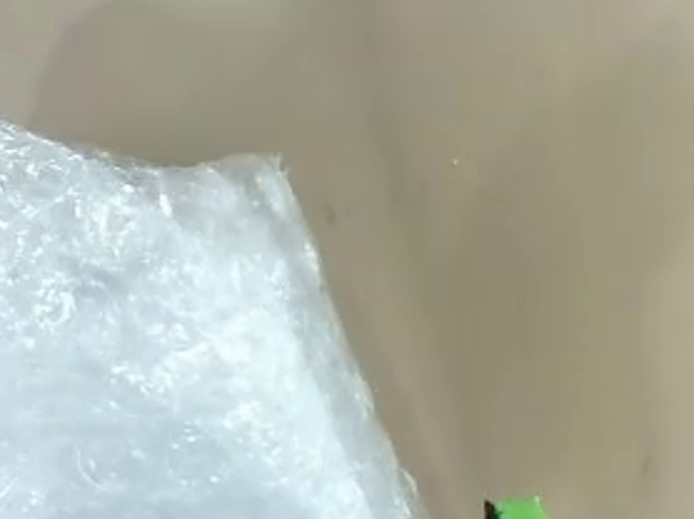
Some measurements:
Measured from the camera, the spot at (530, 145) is 17 centimetres away.
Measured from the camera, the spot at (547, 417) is 19 centimetres away.
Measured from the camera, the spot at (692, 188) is 18 centimetres away.
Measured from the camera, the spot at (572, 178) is 17 centimetres away.
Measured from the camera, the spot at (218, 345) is 10 centimetres away.
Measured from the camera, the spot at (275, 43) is 16 centimetres away.
